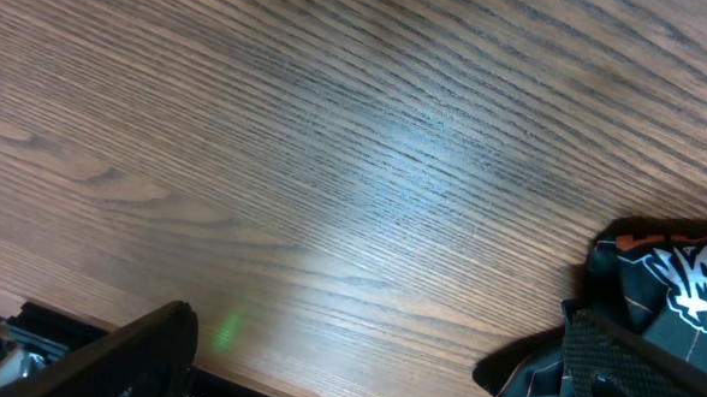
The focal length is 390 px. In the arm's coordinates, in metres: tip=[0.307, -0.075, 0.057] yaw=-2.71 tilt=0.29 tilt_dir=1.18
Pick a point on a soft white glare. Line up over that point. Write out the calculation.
Soft white glare: pixel (407, 149)
Spot straight below the gripper: (420, 172)
Gap right in the picture ≈ -0.006 m
Gap up in the picture ≈ 0.009 m
Picture right, in the arm's axes = (cos(yaw), sin(yaw)) = (cos(-2.71), sin(-2.71)) = (-0.908, -0.418)
Picture up, in the arm's axes = (-sin(yaw), cos(yaw)) = (0.418, -0.908)
Move = gap right × picture right + gap up × picture up = -0.006 × (-0.908, -0.418) + 0.009 × (0.418, -0.908) = (0.009, -0.006) m
Target = tip + move = (0.307, -0.075) + (0.009, -0.006) = (0.316, -0.081) m
Length of the move = √(0.009² + (-0.006)²) = 0.011 m
Already lined up (within 0.02 m)? 0.011 < 0.02, so yes
